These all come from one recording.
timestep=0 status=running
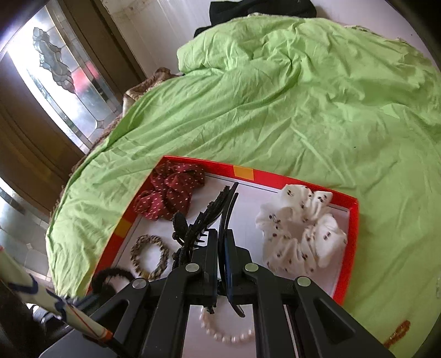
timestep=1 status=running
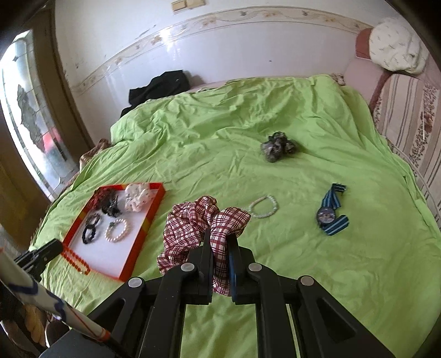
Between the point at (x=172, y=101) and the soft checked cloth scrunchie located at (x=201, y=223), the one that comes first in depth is the soft checked cloth scrunchie located at (x=201, y=223).
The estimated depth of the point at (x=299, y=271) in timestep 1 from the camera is 21.9 cm.
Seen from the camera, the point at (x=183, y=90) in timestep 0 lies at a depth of 35.2 cm.
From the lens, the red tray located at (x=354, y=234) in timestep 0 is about 12.2 cm away.
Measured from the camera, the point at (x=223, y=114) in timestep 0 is 29.3 cm away.
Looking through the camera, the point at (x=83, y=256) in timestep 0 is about 21.0 cm away.
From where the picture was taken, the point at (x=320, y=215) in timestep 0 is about 13.1 cm away.
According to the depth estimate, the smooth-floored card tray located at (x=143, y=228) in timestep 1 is 32.9 cm from the camera.
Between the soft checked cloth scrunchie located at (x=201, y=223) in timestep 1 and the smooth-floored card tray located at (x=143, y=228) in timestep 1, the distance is 25.2 cm.
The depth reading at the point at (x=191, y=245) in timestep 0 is 11.7 cm.
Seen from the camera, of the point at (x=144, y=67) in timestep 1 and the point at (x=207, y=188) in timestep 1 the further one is the point at (x=144, y=67) in timestep 1.
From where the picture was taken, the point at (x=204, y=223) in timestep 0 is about 12.3 cm away.
